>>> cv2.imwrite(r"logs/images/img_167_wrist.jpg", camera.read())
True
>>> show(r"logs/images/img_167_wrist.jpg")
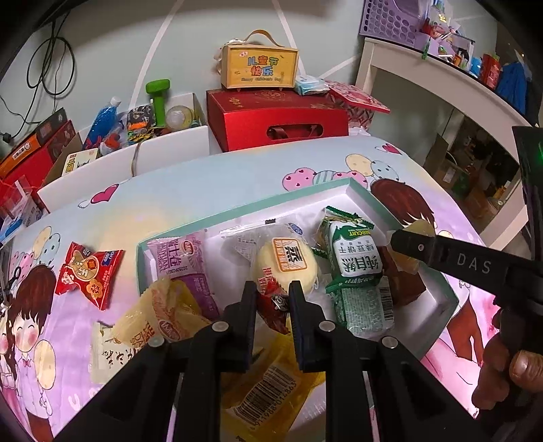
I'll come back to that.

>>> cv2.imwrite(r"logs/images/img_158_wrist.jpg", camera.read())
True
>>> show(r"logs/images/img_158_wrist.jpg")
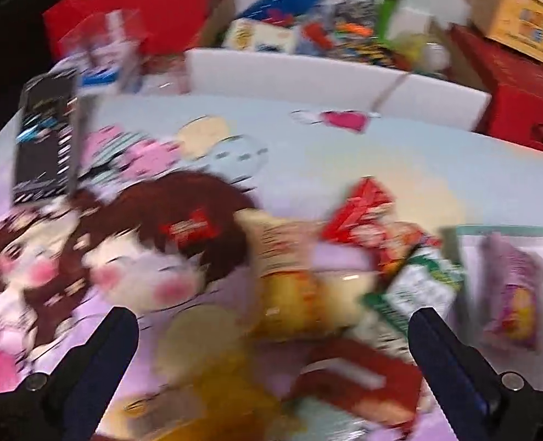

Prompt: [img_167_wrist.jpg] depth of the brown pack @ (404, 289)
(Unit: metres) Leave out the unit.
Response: 0.172

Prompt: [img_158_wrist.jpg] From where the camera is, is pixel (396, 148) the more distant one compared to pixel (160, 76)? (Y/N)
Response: N

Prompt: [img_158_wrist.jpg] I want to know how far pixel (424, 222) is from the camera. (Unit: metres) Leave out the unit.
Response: 0.288

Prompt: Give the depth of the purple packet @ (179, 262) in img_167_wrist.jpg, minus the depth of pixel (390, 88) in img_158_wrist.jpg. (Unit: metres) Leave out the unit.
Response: -0.221

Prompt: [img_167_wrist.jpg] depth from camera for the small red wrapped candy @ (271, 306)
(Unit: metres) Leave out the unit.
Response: 0.118

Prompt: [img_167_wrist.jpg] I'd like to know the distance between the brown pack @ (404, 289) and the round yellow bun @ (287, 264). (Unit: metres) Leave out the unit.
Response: 0.125

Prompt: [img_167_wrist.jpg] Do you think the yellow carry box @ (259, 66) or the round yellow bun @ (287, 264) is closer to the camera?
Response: round yellow bun

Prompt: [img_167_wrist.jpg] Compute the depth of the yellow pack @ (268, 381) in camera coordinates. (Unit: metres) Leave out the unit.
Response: 0.106

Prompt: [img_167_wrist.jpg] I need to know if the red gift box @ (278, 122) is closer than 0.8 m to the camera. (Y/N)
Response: Y

